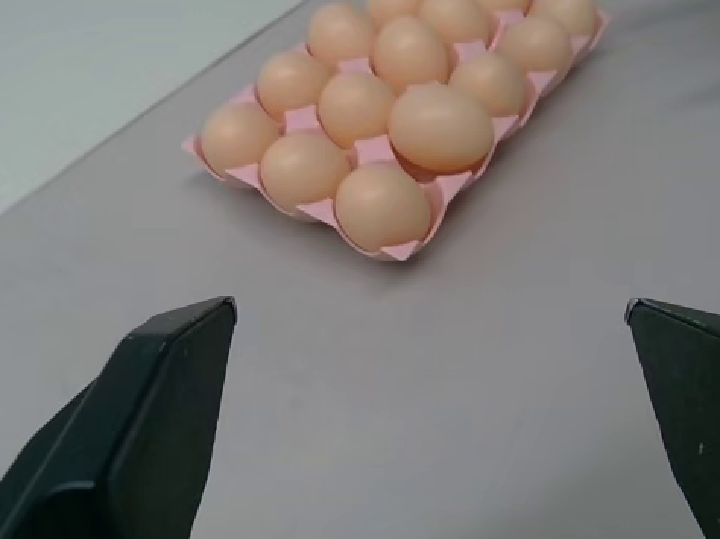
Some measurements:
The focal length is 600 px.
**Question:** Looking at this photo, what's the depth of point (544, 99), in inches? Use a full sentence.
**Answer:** Relative to the camera, point (544, 99) sits at a depth of 13.7 inches.

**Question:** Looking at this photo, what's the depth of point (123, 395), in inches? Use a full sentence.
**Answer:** Relative to the camera, point (123, 395) sits at a depth of 2.7 inches.

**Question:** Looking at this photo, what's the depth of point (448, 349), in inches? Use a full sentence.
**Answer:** Relative to the camera, point (448, 349) sits at a depth of 9.6 inches.

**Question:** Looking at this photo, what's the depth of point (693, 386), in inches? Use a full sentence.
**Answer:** Relative to the camera, point (693, 386) sits at a depth of 3.3 inches.

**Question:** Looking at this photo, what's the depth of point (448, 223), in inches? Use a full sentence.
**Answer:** Relative to the camera, point (448, 223) sits at a depth of 11.5 inches.

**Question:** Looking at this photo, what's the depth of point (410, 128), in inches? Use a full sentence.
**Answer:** Relative to the camera, point (410, 128) sits at a depth of 10.6 inches.

